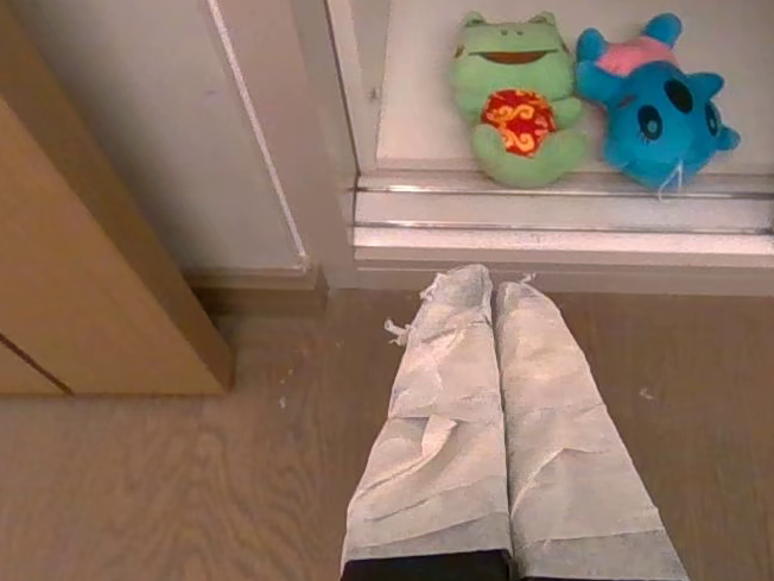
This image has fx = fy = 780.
> Answer right or left: where is the teal-blue plush toy relative to the green frog plush in the photo?
right
> Considering the gripper fingers open to 1.9 inches, is the green frog plush too wide to fit between them? (Y/N)
Y
